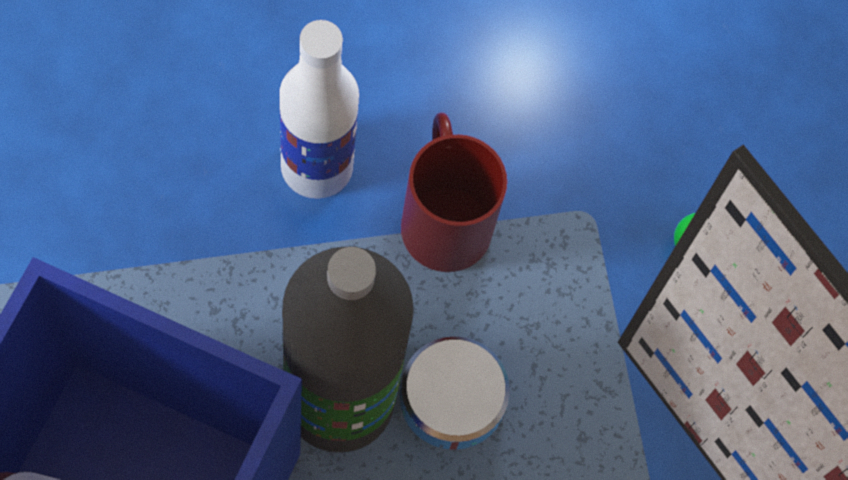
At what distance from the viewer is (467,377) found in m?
1.348

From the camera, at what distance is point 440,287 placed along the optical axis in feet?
4.625

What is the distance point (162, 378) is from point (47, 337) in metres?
0.090

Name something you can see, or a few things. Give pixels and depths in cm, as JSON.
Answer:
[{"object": "can", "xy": [454, 392], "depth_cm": 134.4}]

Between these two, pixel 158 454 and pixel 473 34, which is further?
pixel 473 34

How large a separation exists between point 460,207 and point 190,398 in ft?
0.939

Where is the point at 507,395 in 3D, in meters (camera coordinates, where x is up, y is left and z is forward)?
(-0.121, -0.065, 1.348)

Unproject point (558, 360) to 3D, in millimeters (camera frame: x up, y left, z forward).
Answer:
(-97, -109, 1395)

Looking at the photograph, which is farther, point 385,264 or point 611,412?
point 611,412

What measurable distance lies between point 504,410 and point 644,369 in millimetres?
125

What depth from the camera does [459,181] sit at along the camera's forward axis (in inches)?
55.88

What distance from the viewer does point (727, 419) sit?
1.192 m

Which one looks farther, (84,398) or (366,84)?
(366,84)

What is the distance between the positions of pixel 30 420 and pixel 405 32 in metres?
0.462

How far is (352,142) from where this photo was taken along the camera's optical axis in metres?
1.364

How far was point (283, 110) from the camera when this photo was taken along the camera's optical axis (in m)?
1.306

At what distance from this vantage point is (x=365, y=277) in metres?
1.079

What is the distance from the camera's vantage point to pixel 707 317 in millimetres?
1122
